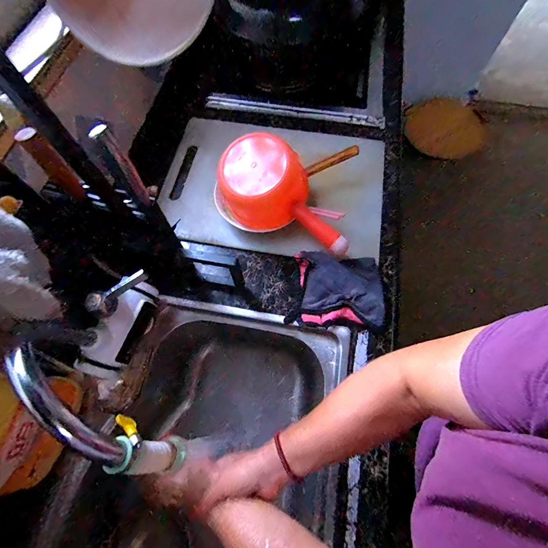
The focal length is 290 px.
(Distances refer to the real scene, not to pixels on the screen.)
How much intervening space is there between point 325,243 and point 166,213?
34.4 centimetres

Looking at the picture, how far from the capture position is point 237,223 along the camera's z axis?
0.580m

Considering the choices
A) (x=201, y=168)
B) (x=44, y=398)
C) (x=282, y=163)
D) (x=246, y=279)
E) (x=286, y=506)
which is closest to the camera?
(x=44, y=398)

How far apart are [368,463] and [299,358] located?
0.273 meters

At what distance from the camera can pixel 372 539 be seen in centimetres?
41.6

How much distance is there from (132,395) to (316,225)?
1.463 ft

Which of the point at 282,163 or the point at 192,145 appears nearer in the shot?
the point at 282,163

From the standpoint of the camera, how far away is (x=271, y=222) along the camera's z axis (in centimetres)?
56.5

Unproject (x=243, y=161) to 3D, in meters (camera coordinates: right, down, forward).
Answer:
(-0.055, -0.200, 0.516)

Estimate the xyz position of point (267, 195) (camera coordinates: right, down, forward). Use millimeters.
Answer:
(-12, -137, 513)

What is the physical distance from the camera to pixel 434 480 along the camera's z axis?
25.6 cm

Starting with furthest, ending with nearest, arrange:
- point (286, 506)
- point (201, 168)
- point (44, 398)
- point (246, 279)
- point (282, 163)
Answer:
point (201, 168) > point (246, 279) > point (282, 163) > point (286, 506) > point (44, 398)

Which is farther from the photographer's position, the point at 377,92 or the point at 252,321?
the point at 377,92

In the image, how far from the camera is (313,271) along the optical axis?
1.838 ft

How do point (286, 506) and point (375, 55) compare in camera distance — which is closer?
point (286, 506)

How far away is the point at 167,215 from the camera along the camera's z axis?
621 millimetres

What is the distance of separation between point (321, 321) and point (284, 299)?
0.085 metres

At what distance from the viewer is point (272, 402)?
654 millimetres

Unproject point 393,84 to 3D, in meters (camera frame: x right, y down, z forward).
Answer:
(0.274, -0.435, 0.669)

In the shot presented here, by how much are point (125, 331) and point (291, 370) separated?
38.4 cm

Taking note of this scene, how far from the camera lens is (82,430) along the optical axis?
24.2cm

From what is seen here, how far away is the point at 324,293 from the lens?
21.50 inches

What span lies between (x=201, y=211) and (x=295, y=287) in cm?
25.6
